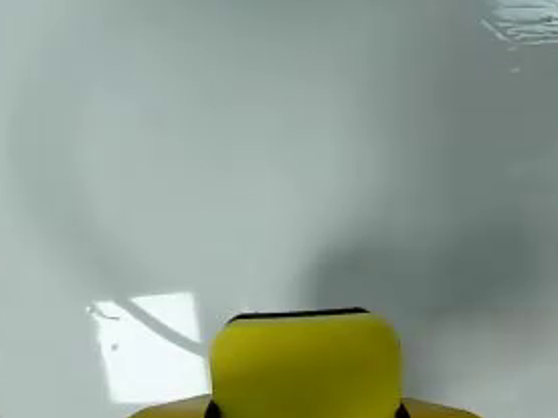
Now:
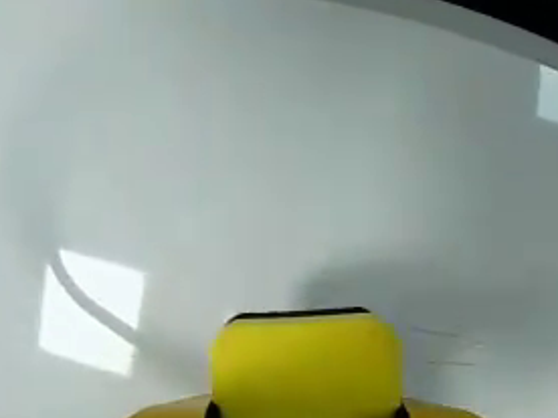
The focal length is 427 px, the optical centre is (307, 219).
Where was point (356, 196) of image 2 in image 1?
out of view
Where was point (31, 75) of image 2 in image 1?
out of view
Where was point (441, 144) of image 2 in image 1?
out of view
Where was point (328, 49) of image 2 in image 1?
out of view
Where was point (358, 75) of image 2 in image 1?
out of view
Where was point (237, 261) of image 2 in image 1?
out of view
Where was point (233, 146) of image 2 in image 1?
out of view
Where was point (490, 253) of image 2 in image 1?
out of view
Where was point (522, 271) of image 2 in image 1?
out of view
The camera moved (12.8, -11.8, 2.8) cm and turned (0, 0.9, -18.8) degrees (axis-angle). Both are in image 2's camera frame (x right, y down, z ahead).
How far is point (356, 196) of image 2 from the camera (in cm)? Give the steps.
Same point in image 1: out of view, so can't triangulate
Depth by eye ≈ 17.4 cm
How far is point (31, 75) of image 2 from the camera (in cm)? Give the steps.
Same point in image 1: out of view, so can't triangulate
Depth by eye ≈ 16.9 cm
